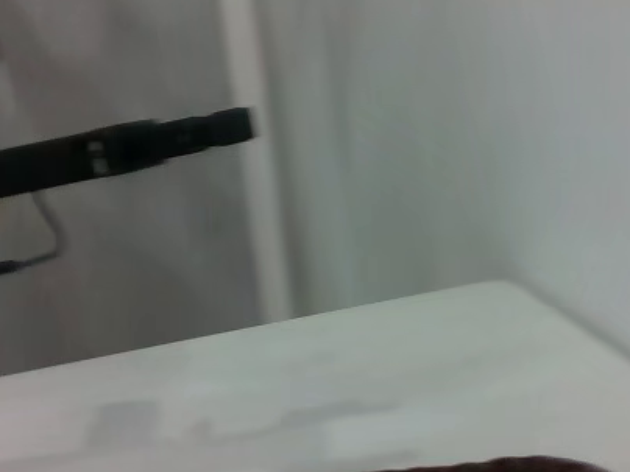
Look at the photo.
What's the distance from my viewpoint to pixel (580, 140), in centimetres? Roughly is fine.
75 centimetres
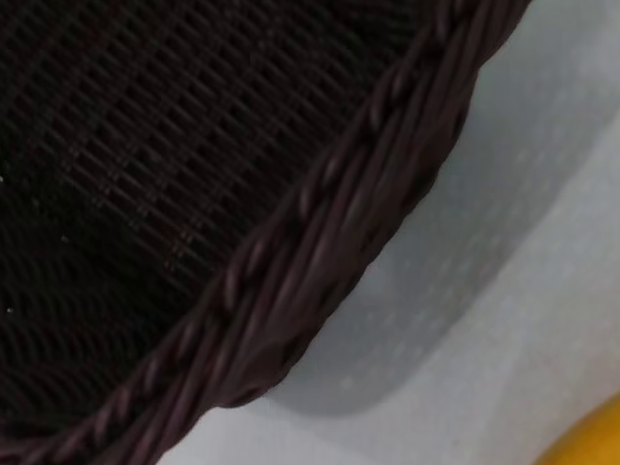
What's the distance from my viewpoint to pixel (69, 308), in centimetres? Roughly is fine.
26 centimetres
